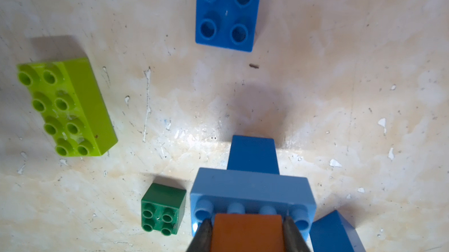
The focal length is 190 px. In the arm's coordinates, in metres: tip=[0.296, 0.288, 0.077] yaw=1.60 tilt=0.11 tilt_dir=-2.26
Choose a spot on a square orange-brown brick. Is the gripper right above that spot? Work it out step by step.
Square orange-brown brick: pixel (247, 243)
Where the gripper would land: (246, 228)
Gap right in the image ≈ 0.001 m
Gap up in the image ≈ 0.011 m (measured in the arm's xy plane; from this camera angle, the point appears below the landing spot)
Image right, in the arm's axes = (cos(yaw), sin(yaw)) = (cos(1.60), sin(1.60)) = (-0.029, 1.000)
Image up, in the arm's axes = (-sin(yaw), cos(yaw)) = (-1.000, -0.029)
Move = gap right × image right + gap up × image up = 0.001 × (-0.029, 1.000) + 0.011 × (-1.000, -0.029) = (-0.011, 0.001) m
Target = tip + move = (0.296, 0.288) + (-0.011, 0.001) = (0.285, 0.289) m
Distance to move = √((-0.011)² + 0.001²) = 0.011 m
Lined up (within 0.02 m)? 0.011 < 0.02, so yes
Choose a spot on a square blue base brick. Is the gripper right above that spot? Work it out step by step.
Square blue base brick: pixel (253, 155)
Where the gripper would land: (246, 228)
Gap right in the image ≈ 0.001 m
Gap up in the image ≈ 0.012 m
Image right, in the arm's axes = (cos(yaw), sin(yaw)) = (cos(1.60), sin(1.60)) = (-0.029, 1.000)
Image up, in the arm's axes = (-sin(yaw), cos(yaw)) = (-1.000, -0.029)
Move = gap right × image right + gap up × image up = 0.001 × (-0.029, 1.000) + 0.012 × (-1.000, -0.029) = (-0.012, 0.001) m
Target = tip + move = (0.296, 0.288) + (-0.012, 0.001) = (0.284, 0.289) m
Distance to move = √((-0.012)² + 0.001²) = 0.012 m
Lined up (within 0.02 m)? 0.012 < 0.02, so yes
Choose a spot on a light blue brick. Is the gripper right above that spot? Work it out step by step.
Light blue brick: pixel (250, 189)
Where the gripper would land: (246, 228)
Gap right in the image ≈ 0.001 m
Gap up in the image ≈ 0.012 m
Image right, in the arm's axes = (cos(yaw), sin(yaw)) = (cos(1.60), sin(1.60)) = (-0.029, 1.000)
Image up, in the arm's axes = (-sin(yaw), cos(yaw)) = (-1.000, -0.029)
Move = gap right × image right + gap up × image up = 0.001 × (-0.029, 1.000) + 0.012 × (-1.000, -0.029) = (-0.012, 0.001) m
Target = tip + move = (0.296, 0.288) + (-0.012, 0.001) = (0.284, 0.289) m
Distance to move = √((-0.012)² + 0.001²) = 0.012 m
Lined up (within 0.02 m)? 0.012 < 0.02, so yes
